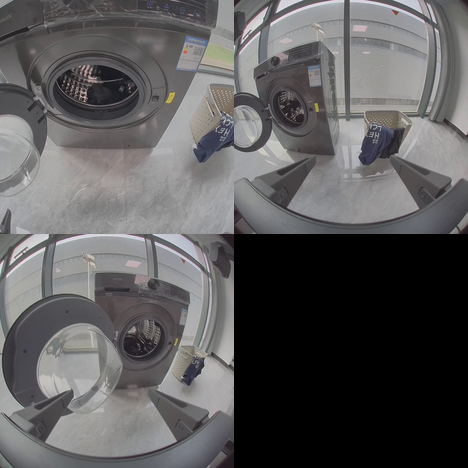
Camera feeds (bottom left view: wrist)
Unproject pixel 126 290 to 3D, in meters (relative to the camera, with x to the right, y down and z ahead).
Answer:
(0.052, -0.289, 0.324)

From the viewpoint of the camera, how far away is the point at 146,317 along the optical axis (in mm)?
405

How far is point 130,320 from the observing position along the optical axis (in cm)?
41.4

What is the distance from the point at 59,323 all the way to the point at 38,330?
0.168 ft

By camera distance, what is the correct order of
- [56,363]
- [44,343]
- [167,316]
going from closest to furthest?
[44,343], [56,363], [167,316]

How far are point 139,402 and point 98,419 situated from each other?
0.354m

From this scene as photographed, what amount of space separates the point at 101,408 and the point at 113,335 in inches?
21.65

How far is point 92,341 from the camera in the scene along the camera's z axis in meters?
0.253

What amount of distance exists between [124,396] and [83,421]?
38.5cm

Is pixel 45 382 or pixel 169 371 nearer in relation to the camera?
pixel 45 382

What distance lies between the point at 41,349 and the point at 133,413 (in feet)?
2.216

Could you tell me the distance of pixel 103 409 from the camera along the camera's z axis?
52.2 cm

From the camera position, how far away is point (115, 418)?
18.22 inches

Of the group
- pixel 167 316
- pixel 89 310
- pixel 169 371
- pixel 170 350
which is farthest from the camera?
pixel 169 371

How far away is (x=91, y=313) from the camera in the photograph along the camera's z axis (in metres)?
0.226

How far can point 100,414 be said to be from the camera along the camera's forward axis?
480 mm

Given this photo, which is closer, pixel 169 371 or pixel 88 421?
pixel 88 421

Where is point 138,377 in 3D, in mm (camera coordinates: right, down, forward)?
(179, 220, 626)

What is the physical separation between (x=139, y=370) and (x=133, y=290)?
1.715 ft

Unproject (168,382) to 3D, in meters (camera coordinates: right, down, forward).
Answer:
(0.575, 0.350, 0.771)

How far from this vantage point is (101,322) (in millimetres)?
280

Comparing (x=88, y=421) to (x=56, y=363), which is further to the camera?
(x=88, y=421)

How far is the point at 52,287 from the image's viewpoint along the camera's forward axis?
0.727m
